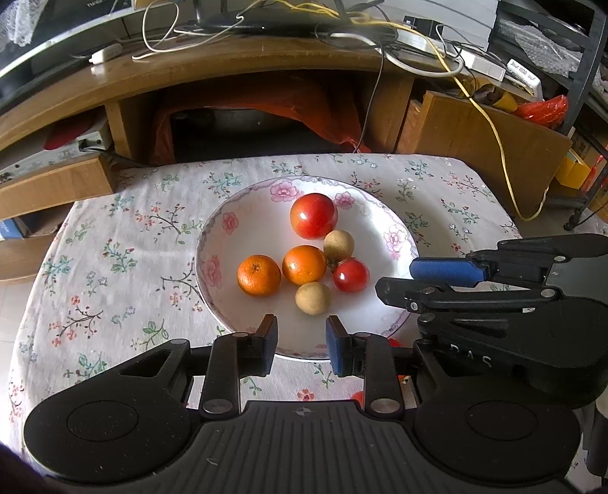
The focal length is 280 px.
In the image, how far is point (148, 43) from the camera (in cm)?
34.2

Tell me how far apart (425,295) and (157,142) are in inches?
15.02

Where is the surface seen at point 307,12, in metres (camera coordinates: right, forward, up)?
(0.009, 0.378, 0.448)

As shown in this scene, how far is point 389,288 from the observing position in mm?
171

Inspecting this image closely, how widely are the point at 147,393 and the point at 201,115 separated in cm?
40.6

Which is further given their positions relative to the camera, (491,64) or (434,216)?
(491,64)

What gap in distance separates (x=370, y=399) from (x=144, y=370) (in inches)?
2.69

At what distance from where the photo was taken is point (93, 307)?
0.204 meters

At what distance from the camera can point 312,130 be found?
420 mm

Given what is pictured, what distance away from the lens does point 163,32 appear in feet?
1.295

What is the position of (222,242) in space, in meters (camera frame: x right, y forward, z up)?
(-0.070, 0.241, 0.012)

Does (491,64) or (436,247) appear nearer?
(436,247)

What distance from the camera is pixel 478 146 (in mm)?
373

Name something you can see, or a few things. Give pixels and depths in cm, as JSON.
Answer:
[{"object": "wooden TV bench", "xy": [228, 65], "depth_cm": 25.3}, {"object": "large red tomato", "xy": [314, 216], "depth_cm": 24.3}, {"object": "flowered cloth", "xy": [114, 247], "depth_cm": 24.9}, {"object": "white floral plate", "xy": [251, 236], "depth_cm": 26.0}, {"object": "small red tomato", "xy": [350, 274], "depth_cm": 22.2}]

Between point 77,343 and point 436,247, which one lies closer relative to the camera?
point 77,343

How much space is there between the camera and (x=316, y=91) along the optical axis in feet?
1.383

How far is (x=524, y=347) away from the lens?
0.222 feet

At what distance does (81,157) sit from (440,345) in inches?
15.55
